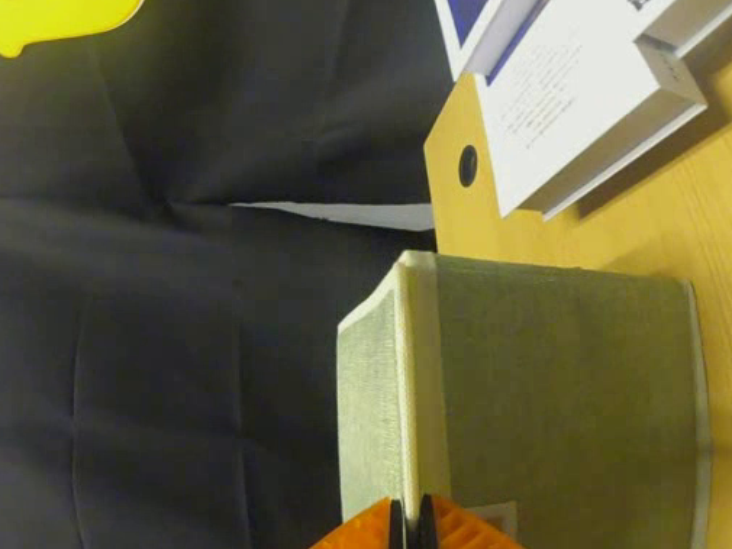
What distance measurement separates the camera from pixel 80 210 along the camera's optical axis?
0.960 metres

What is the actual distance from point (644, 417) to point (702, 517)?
92 mm

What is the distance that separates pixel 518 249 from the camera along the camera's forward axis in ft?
1.473

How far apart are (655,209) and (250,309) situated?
0.805 metres

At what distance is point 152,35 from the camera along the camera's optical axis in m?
0.563

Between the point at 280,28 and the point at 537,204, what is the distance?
48.7 cm

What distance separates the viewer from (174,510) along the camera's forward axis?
0.746m

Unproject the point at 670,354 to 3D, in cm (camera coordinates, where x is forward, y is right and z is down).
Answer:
(20.2, 15.3, 4.4)

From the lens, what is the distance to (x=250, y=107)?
746mm

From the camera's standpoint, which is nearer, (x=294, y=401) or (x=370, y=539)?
(x=370, y=539)

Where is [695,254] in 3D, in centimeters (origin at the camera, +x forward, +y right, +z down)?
(22.5, 18.6, -1.7)

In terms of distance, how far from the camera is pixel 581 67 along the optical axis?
8.66 inches

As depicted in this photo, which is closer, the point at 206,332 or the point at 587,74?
the point at 587,74

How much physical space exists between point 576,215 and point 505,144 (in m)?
0.092

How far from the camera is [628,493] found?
0.171 meters

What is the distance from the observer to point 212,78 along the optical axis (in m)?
0.673

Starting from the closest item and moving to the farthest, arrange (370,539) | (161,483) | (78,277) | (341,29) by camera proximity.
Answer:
(370,539) < (341,29) < (161,483) < (78,277)

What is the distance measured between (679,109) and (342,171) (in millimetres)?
789

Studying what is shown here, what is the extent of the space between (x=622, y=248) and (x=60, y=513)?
1.059 m

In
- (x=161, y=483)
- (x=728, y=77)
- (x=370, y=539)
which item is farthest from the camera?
(x=161, y=483)

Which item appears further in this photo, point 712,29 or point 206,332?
point 206,332

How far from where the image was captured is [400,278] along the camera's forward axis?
0.168m

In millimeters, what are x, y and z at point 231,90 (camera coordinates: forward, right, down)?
(703, -224, -345)
